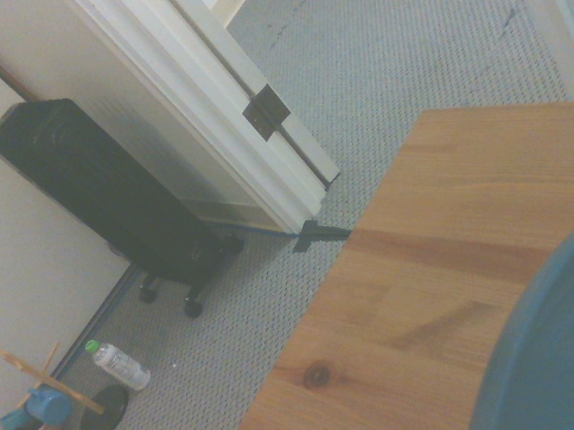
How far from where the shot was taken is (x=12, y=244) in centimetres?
212.3

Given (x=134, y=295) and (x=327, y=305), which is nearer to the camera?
(x=327, y=305)

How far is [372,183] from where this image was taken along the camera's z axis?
1.92m

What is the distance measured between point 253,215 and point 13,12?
791mm

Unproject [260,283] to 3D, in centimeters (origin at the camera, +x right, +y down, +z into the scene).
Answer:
(-7.2, 18.6, 193.1)

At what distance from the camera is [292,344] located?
1.814 ft

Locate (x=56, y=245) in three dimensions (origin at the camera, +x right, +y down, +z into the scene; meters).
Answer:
(-0.700, 0.094, 2.217)

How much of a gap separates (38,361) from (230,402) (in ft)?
2.59

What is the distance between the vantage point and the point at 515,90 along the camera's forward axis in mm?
1820

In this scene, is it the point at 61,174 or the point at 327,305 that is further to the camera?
the point at 61,174

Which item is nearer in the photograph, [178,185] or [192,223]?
[192,223]

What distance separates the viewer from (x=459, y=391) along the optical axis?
0.44 meters

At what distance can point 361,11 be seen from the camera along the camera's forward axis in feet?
8.65

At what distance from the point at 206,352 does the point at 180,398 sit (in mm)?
134

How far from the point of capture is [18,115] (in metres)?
1.83

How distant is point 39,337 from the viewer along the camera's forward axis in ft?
7.22

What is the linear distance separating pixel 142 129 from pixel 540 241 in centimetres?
160.4

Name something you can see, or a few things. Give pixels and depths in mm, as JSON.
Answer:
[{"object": "black heater", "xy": [103, 188], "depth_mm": 1769}]
